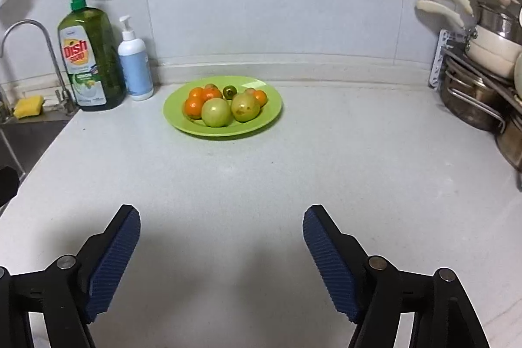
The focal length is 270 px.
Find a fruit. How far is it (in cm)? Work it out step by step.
Location: (224, 105)
Edge pixels: (201, 117), (230, 109)
Span in pixels = √((230 - 201)² + (117 - 109)²) = 30 px
Actual span ≈ 5.0 cm
Distance = focal length · actual span / span in pixels = 270 · 5.0 / 30 = 45.0 cm
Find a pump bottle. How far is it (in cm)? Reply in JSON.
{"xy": [136, 70], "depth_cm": 52.9}
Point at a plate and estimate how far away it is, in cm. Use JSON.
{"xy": [270, 114], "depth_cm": 45.7}
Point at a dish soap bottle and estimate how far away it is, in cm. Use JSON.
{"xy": [90, 62], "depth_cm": 48.1}
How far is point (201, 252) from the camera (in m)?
0.276
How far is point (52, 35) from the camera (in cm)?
57.1
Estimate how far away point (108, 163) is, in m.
0.407
